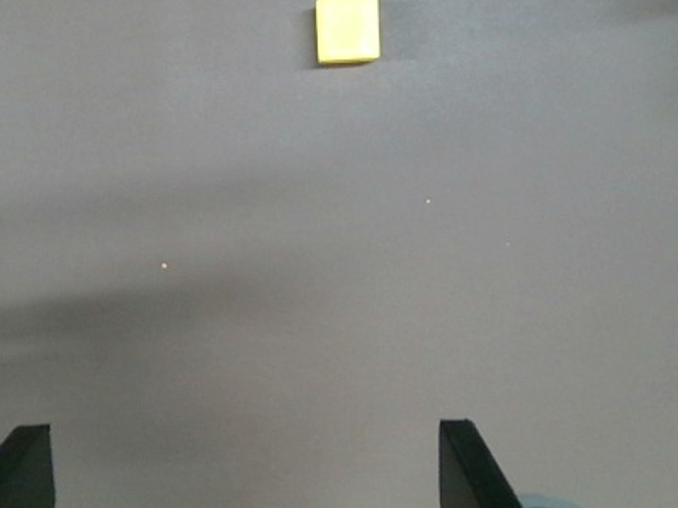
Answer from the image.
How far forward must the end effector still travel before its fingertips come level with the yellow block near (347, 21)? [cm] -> 37.0 cm
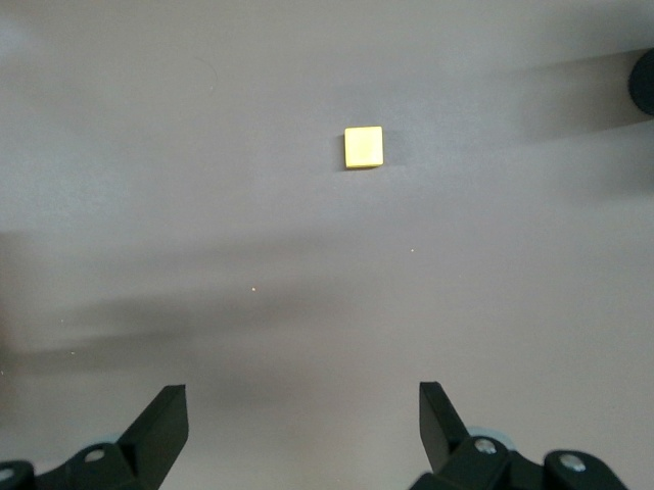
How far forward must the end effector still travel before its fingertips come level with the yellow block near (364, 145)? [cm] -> 37.0 cm
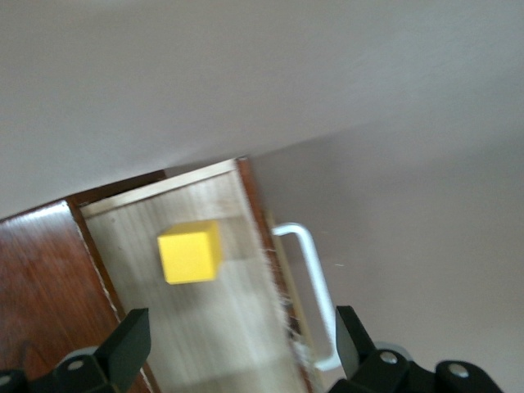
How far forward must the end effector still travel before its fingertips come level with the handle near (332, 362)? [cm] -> 29.7 cm
